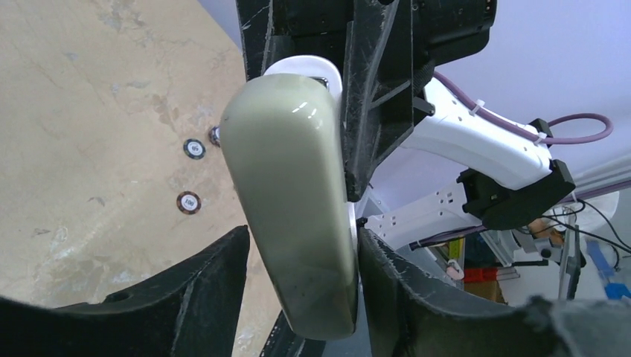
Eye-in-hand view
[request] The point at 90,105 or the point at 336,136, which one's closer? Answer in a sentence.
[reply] Of the point at 336,136 and the point at 90,105, the one in front from the camera's view is the point at 336,136.
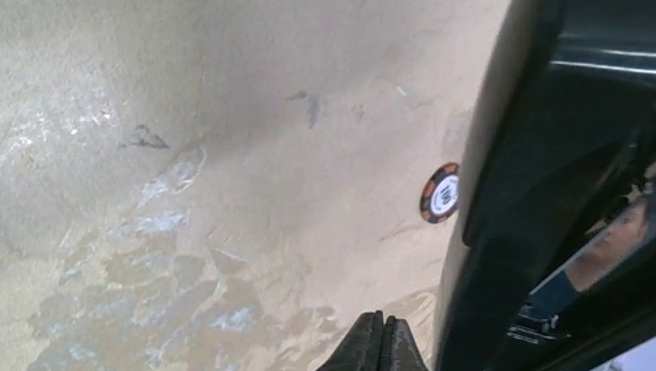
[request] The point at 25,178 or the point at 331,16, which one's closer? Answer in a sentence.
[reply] Of the point at 331,16 and the point at 25,178, the one in front from the camera's view is the point at 25,178.
